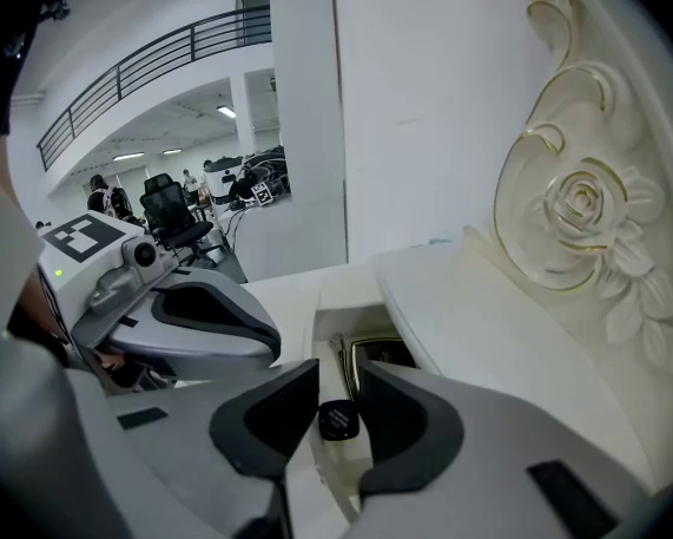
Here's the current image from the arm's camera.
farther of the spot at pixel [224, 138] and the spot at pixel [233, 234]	the spot at pixel [224, 138]
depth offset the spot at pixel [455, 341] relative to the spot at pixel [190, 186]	-3.017 m
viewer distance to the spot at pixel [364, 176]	0.544 m
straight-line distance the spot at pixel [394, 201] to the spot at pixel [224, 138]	4.884 m
